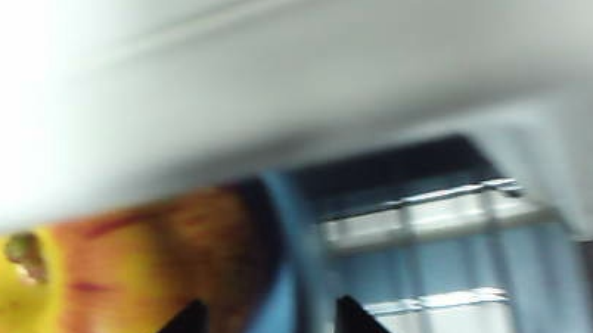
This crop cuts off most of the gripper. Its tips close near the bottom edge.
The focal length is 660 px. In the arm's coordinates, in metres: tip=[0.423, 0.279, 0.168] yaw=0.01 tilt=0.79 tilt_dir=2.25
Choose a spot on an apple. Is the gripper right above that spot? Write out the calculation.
Apple: at (65, 310)
Where the gripper would land: (306, 320)
Gap right in the picture ≈ -0.037 m
Gap up in the picture ≈ 0.001 m
Picture right, in the arm's axes = (cos(yaw), sin(yaw)) = (cos(0.01), sin(0.01)) = (1.000, 0.010)
Picture up, in the arm's axes = (-sin(yaw), cos(yaw)) = (-0.010, 1.000)
Move = gap right · picture right + gap up · picture up = -0.037 · (1.000, 0.010) + 0.001 · (-0.010, 1.000) = (-0.037, 0.001) m
New position = tip + move = (0.423, 0.279) + (-0.037, 0.001) = (0.386, 0.280) m
Distance to move = √((-0.037)² + 0.001²) = 0.037 m
Lined up (within 0.02 m)? 0.037 ≥ 0.02, so no
